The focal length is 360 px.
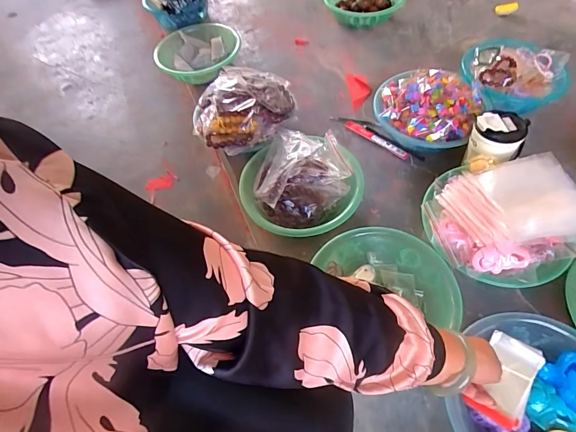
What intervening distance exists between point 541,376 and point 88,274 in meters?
0.613

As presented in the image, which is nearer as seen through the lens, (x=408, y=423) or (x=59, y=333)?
(x=59, y=333)

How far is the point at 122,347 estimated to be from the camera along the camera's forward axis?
0.699 feet

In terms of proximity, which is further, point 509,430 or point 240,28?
point 240,28

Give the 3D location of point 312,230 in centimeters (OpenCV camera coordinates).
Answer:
(4.5, 2.6, 65.4)

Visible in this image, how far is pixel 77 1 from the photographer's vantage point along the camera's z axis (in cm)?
210.1

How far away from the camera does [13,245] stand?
16.4 cm

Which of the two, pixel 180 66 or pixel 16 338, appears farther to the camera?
pixel 180 66

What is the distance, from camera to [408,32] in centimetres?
107.9

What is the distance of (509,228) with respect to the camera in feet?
1.722

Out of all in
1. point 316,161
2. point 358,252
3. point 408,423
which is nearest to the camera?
point 408,423

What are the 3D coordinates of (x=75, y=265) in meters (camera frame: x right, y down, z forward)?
(-0.105, 0.024, 0.179)

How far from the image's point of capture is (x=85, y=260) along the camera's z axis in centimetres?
17.9

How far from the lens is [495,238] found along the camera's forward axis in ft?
1.712

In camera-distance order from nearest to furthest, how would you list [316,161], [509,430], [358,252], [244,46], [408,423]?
[509,430], [408,423], [358,252], [316,161], [244,46]

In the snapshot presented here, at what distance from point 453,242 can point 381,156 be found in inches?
11.63

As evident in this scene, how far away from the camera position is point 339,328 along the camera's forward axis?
314 mm

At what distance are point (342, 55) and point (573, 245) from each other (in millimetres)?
739

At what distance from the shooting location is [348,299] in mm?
334

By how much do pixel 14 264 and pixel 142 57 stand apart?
1594 millimetres

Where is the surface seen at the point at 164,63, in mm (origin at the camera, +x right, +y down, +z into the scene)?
(-351, -431, 1027)

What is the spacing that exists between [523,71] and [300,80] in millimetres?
535

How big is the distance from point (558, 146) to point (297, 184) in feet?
1.893
